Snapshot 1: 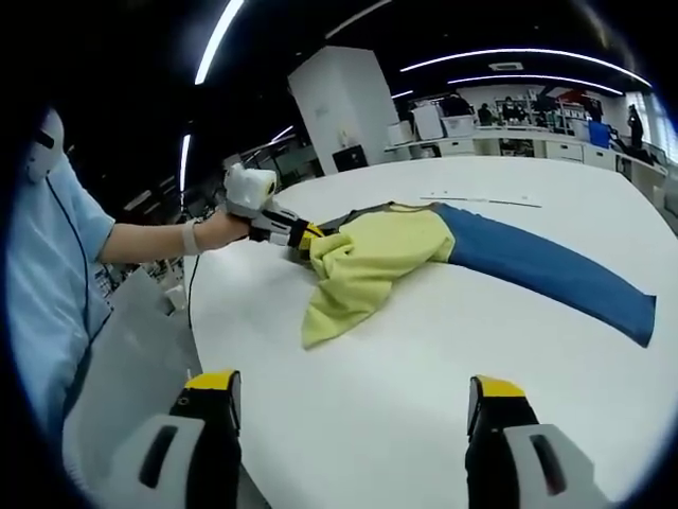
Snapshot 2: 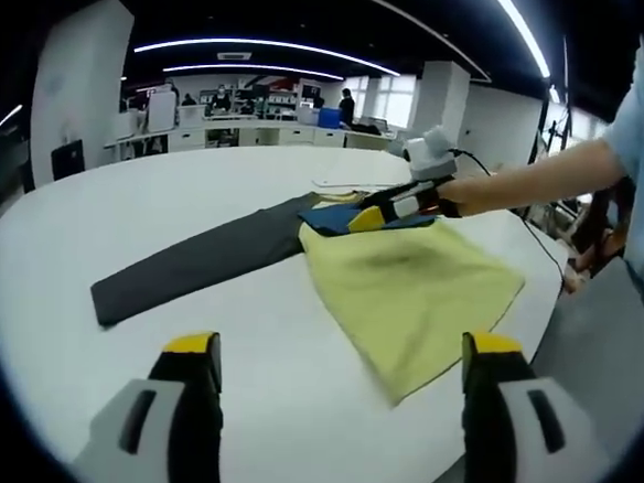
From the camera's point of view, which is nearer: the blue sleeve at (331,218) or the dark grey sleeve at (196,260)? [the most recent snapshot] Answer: The dark grey sleeve is in front.
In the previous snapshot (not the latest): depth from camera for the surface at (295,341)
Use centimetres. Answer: 24.2 cm from the camera.
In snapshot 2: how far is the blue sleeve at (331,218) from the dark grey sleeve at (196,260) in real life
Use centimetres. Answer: My estimate is 24.0 cm.
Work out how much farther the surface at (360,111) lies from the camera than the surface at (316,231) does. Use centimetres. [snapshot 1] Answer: Close to 196.2 cm.
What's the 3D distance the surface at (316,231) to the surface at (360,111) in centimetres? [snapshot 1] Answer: Looks like 279.4 cm.
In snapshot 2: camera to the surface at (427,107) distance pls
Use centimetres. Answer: Close to 374.1 cm.
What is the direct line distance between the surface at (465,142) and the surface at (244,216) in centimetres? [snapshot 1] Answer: Somewhere around 223.2 cm.
